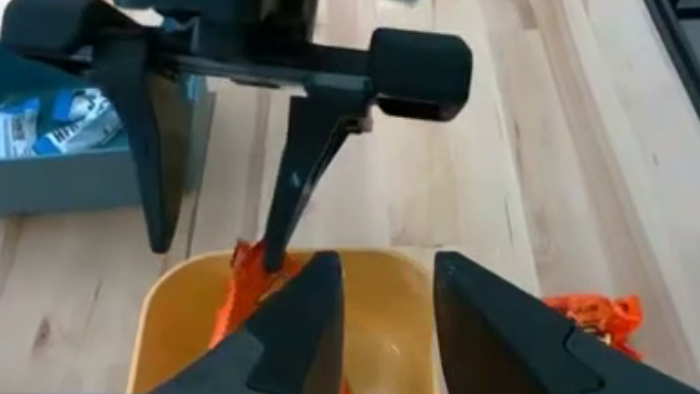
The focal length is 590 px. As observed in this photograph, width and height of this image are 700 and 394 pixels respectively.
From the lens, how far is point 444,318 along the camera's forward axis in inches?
3.89

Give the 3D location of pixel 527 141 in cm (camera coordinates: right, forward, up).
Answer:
(12.7, 42.3, 4.0)

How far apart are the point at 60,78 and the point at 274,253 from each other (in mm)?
307

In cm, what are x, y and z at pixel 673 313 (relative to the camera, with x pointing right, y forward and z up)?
(19.0, 35.0, -6.8)

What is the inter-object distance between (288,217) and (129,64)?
0.286 feet

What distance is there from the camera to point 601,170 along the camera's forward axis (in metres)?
0.407

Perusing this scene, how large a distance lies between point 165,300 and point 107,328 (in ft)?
0.316

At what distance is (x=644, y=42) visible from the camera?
0.474 m

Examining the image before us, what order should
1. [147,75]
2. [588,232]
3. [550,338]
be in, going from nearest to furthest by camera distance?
[550,338]
[147,75]
[588,232]

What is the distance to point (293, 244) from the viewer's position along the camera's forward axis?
38.4 centimetres

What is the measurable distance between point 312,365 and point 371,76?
160 millimetres

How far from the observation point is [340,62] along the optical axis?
0.747 ft

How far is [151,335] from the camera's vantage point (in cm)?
27.5

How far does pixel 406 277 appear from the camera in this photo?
29.3 cm

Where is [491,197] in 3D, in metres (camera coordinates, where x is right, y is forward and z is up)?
(0.095, 0.398, 0.000)

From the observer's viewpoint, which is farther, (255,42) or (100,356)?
(100,356)

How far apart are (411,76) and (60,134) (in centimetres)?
31.1

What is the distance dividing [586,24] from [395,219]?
0.827 feet

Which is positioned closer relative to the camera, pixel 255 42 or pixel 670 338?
pixel 255 42

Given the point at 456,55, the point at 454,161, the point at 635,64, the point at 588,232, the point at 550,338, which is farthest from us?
the point at 635,64

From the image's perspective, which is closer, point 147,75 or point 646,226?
point 147,75

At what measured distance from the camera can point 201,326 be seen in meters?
0.312

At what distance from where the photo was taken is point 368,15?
1.657 feet
